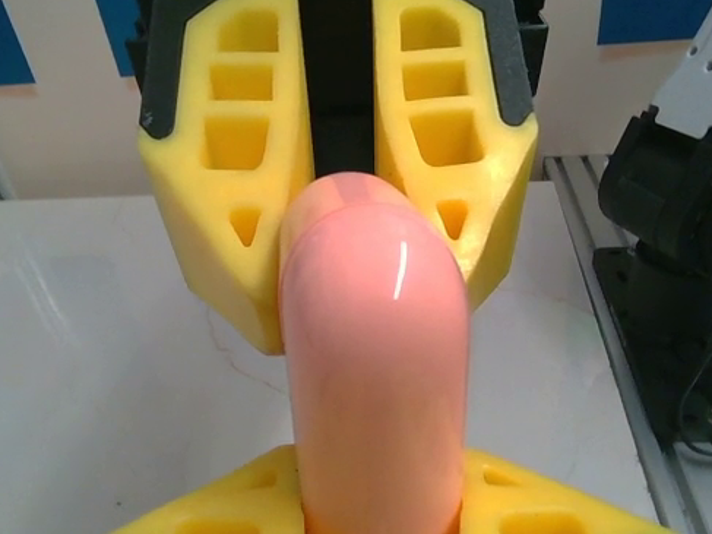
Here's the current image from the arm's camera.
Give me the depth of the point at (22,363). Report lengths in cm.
Close to 46.0 cm.
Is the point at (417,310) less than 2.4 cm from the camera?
Nope.
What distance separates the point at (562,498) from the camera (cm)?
The point at (562,498) sits about 7.0 cm away.
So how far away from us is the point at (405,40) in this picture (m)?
The camera is 0.106 m from the point at (405,40).
